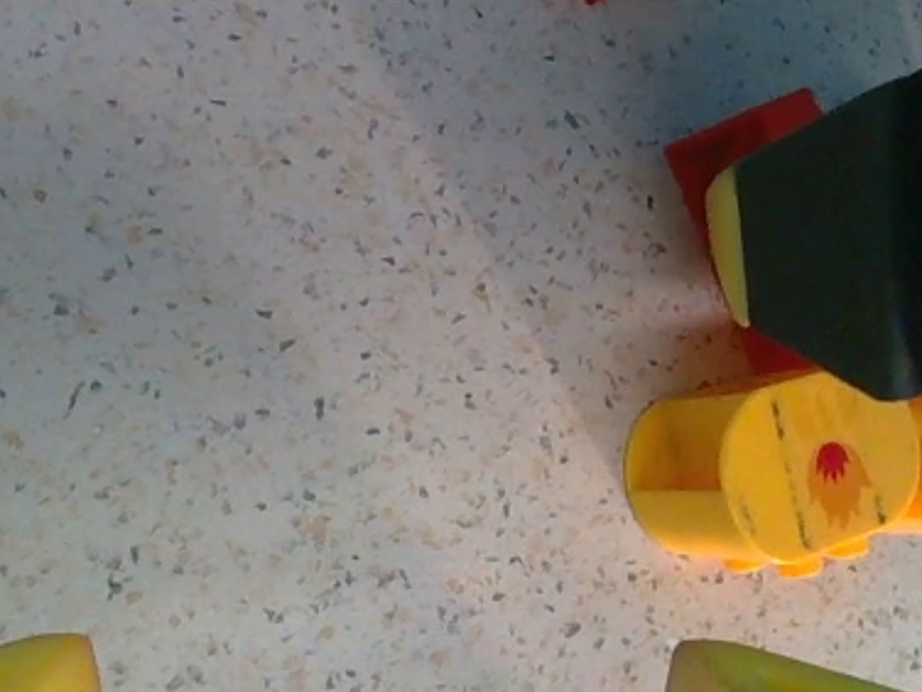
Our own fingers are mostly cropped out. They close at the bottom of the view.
> What distance lies between the orange brick at 805,474 and the tips of the gripper?
A: 7.2 centimeters
B: 3.6 centimeters
C: 14.7 centimeters
D: 29.8 centimeters
C
